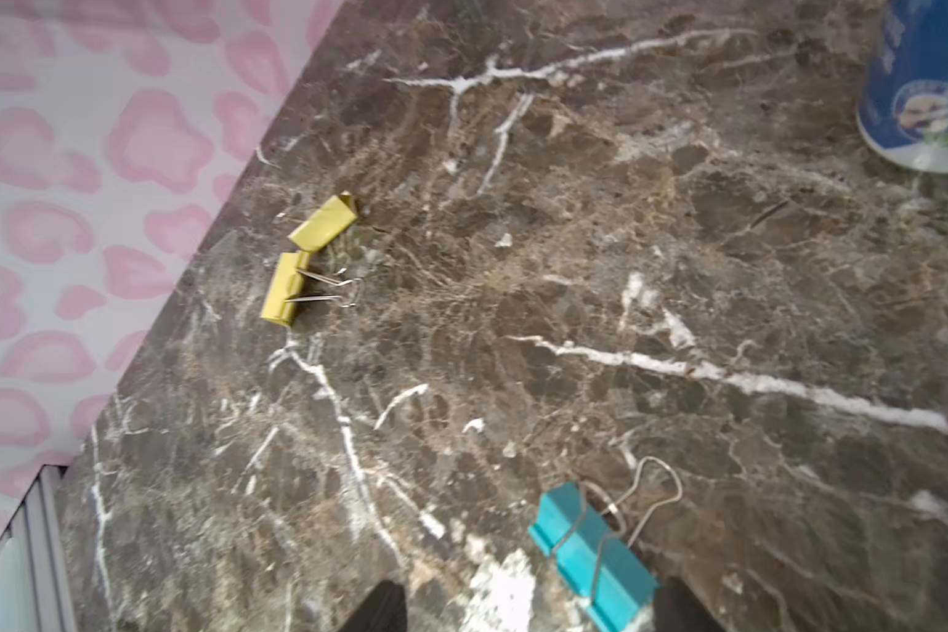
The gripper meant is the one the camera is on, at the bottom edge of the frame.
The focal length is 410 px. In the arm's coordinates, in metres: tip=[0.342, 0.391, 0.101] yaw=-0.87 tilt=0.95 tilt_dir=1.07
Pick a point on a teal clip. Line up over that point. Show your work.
Teal clip: pixel (602, 571)
Spot straight below the gripper: (610, 587)
Gap right in the image ≈ -0.003 m
Gap up in the image ≈ 0.005 m
Image right, in the arm's axes = (cos(yaw), sin(yaw)) = (cos(-0.87), sin(-0.87)) = (0.645, -0.764)
Image up, in the arm's axes = (-sin(yaw), cos(yaw)) = (0.764, 0.645)
Move = gap right * image right + gap up * image up = -0.003 * (0.645, -0.764) + 0.005 * (0.764, 0.645) = (0.002, 0.006) m
Target = tip + move = (0.342, 0.391) + (0.002, 0.006) = (0.344, 0.397) m
Length of the move = sqrt(0.002^2 + 0.006^2) = 0.006 m
Already lined up (within 0.02 m)? 0.006 < 0.02, so yes
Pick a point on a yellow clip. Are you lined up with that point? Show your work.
Yellow clip: pixel (336, 214)
Spot straight below the gripper: (610, 587)
Gap right in the image ≈ -0.190 m
Gap up in the image ≈ 0.229 m
Image right, in the arm's axes = (cos(yaw), sin(yaw)) = (cos(-0.87), sin(-0.87)) = (0.645, -0.764)
Image up, in the arm's axes = (-sin(yaw), cos(yaw)) = (0.764, 0.645)
Move = gap right * image right + gap up * image up = -0.190 * (0.645, -0.764) + 0.229 * (0.764, 0.645) = (0.052, 0.293) m
Target = tip + move = (0.342, 0.391) + (0.052, 0.293) = (0.394, 0.684) m
Length of the move = sqrt(0.052^2 + 0.293^2) = 0.298 m
Lined up (within 0.02 m)? 0.298 >= 0.02, so no
